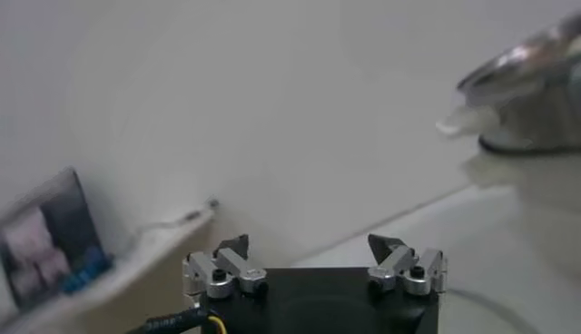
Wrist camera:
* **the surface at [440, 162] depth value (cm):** 60.6
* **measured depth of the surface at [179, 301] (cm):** 77.9
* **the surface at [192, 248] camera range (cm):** 74.8
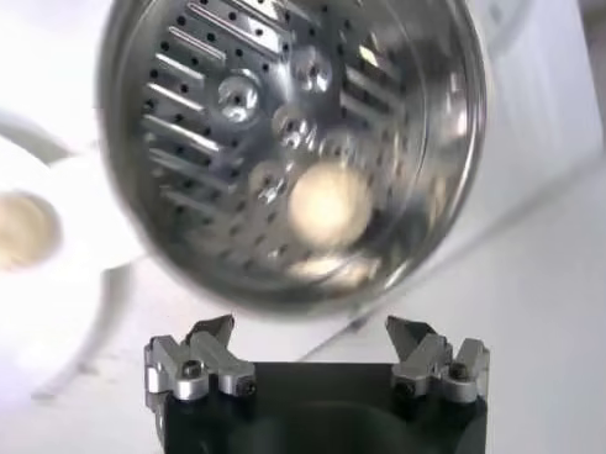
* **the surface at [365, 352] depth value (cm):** 58.0
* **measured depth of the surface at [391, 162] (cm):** 39.2
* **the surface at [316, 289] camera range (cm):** 33.2
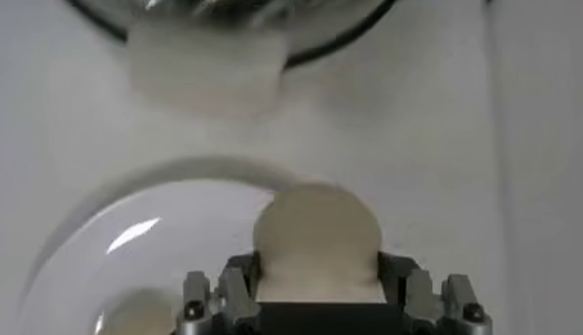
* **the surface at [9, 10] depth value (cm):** 42.2
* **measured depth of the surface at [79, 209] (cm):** 40.8
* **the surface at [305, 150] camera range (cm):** 45.3
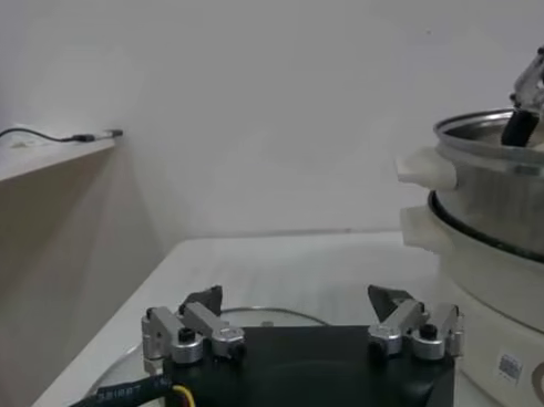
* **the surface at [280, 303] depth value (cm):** 48.1
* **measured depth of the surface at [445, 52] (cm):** 55.5
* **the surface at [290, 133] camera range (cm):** 63.4
